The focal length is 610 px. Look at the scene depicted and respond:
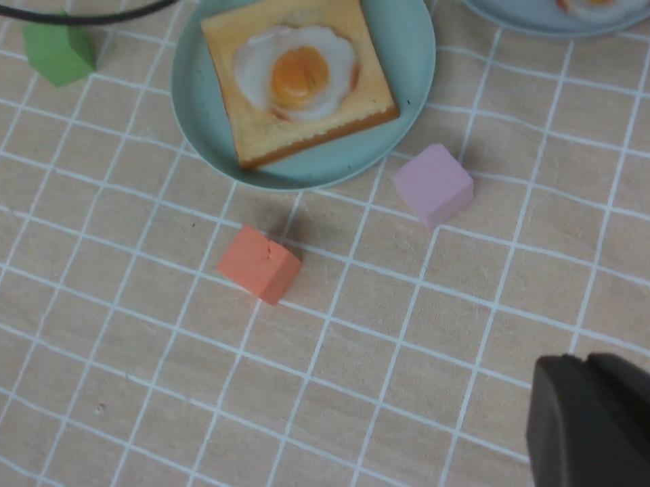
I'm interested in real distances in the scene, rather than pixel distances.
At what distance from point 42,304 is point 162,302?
91mm

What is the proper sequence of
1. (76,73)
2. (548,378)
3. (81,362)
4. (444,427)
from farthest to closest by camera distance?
(76,73), (81,362), (444,427), (548,378)

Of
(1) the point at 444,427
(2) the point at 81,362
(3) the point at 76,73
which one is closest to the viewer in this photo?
(1) the point at 444,427

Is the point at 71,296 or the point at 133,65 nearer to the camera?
the point at 71,296

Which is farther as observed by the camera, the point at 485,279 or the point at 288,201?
the point at 288,201

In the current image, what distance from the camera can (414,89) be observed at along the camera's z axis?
421 millimetres

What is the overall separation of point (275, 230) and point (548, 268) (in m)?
0.18

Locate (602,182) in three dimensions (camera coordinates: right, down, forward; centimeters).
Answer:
(17.3, -3.8, 38.3)

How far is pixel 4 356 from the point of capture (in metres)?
0.44

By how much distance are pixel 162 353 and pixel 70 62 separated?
0.23 meters

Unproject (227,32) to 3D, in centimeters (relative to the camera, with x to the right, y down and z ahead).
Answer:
(-6.9, -15.1, 44.4)

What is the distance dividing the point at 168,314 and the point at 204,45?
0.20 m

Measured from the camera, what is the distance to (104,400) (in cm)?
41.2

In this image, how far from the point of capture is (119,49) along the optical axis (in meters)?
0.48

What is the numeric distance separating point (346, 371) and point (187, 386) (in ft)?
0.35

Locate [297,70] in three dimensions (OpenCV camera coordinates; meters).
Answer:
(-0.018, -0.116, 0.414)

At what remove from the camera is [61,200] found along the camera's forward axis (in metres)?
0.46

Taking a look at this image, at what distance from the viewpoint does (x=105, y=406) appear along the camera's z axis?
0.41 m

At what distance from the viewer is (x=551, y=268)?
37.4 cm

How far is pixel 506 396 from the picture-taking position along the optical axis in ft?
1.18

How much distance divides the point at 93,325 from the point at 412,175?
0.24 meters

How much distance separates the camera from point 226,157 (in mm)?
436

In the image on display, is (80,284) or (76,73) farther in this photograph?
(76,73)
